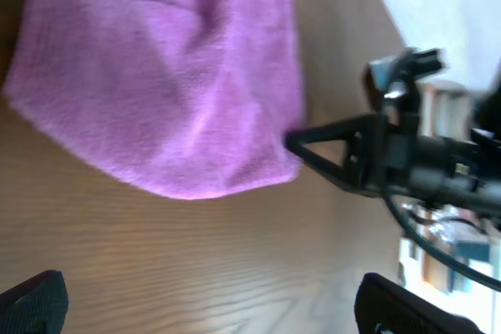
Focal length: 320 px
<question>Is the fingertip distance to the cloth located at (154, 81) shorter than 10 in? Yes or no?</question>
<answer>Yes.</answer>
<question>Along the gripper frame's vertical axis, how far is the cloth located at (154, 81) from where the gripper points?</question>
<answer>Up: 1.4 in.</answer>
